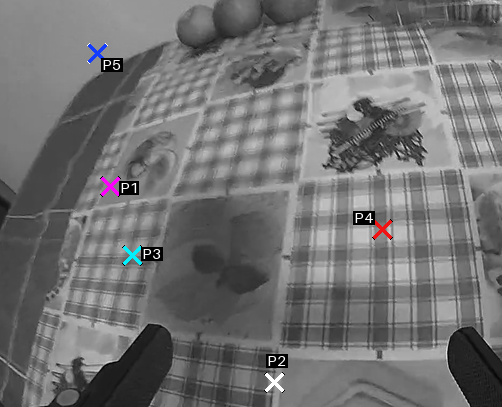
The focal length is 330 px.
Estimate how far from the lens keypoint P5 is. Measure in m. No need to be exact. 0.63 m
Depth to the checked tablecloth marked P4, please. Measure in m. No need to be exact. 0.20 m
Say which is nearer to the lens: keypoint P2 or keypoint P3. keypoint P2
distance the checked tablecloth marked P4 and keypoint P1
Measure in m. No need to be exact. 0.30 m
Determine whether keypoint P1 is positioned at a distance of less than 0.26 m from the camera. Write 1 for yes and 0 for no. 0
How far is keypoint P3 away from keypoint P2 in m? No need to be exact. 0.18 m
